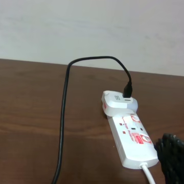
(1) What is the separation between the fingertips and the white adapter at pixel column 119, row 100?
(a) 47.5 in
(b) 10.3 in
(c) 4.8 in
(d) 22.2 in
Solution: b
